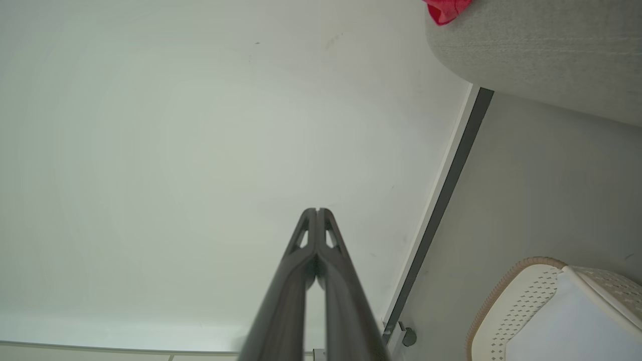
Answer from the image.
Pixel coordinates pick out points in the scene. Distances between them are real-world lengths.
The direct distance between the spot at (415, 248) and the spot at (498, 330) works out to 16.3 inches.
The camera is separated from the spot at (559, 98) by 8.4 inches.
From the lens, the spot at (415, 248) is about 33.9 inches away.
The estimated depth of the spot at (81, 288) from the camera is 34.7 inches.
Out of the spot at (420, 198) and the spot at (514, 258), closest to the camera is the spot at (514, 258).
